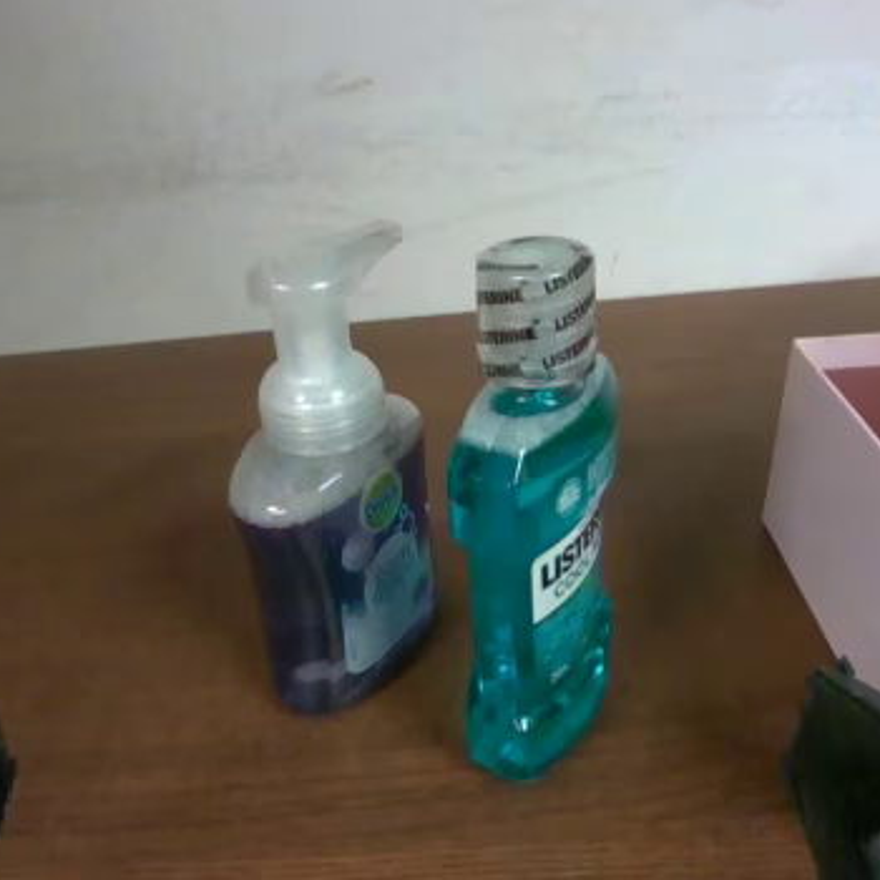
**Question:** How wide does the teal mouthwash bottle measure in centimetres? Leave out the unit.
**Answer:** 4.3

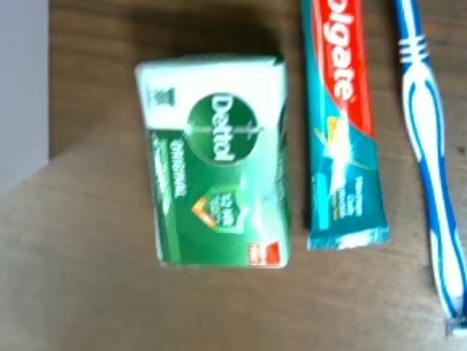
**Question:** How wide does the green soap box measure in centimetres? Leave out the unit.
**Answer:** 5.2

